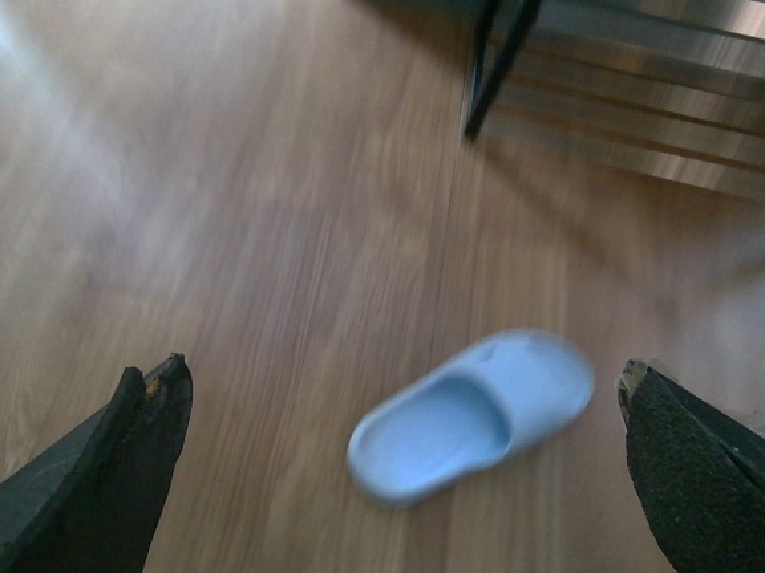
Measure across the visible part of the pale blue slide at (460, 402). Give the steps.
Actual span ~ 10.5 cm
Edge pixels: (441, 365), (494, 464)
Apparent span = sqrt((494 - 441)**2 + (464 - 365)**2) = 112 px
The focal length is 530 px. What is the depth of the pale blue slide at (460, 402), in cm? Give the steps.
Depth = focal length * actual span / apparent span = 530 * 10.5 / 112 = 49.7 cm
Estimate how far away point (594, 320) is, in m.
0.588
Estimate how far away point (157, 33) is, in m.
0.726
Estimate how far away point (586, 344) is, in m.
0.573
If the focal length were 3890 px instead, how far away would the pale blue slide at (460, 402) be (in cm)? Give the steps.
Depth = focal length * actual span / apparent span = 3890 * 10.5 / 112 = 364.7 cm
